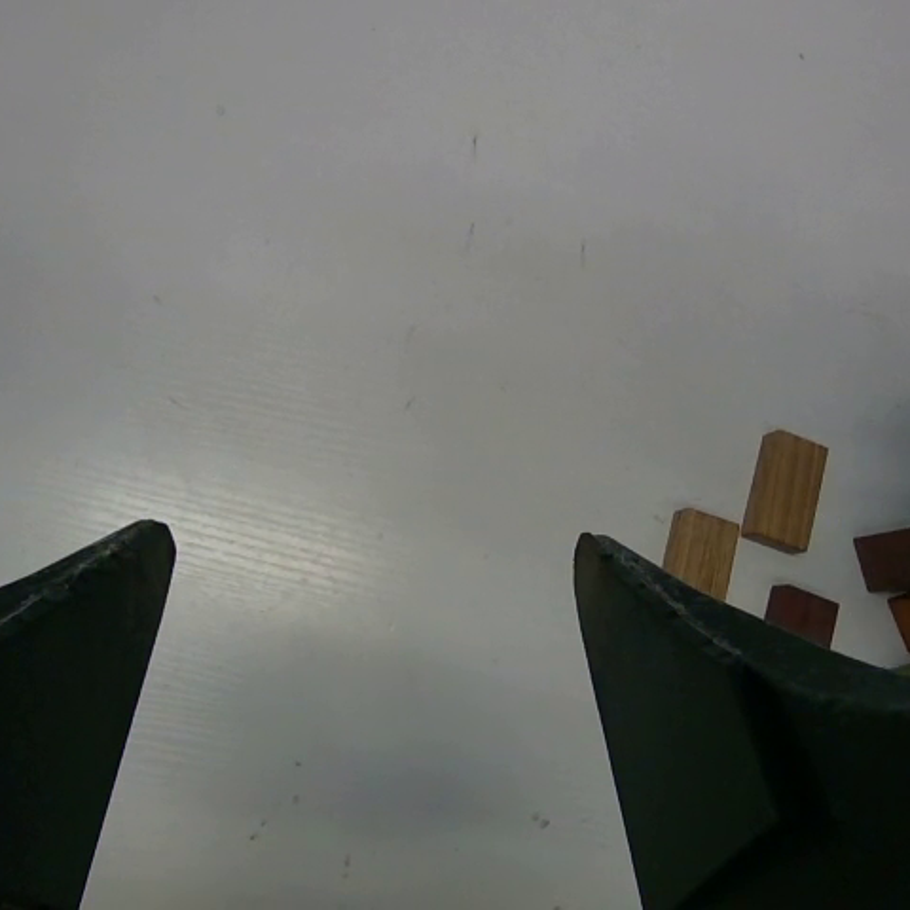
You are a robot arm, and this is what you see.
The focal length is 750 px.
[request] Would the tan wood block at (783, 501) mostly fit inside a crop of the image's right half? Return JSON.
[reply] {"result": "yes"}
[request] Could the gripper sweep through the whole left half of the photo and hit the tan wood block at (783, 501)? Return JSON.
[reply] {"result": "no"}
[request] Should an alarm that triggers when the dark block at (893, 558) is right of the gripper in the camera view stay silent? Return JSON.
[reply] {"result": "no"}
